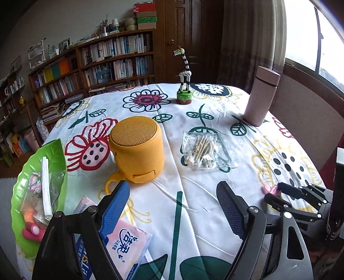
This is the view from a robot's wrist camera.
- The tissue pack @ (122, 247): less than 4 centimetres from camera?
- no
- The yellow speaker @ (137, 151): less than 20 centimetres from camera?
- yes
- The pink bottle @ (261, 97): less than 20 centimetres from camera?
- no
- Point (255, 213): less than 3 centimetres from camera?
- no
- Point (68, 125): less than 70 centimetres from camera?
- yes
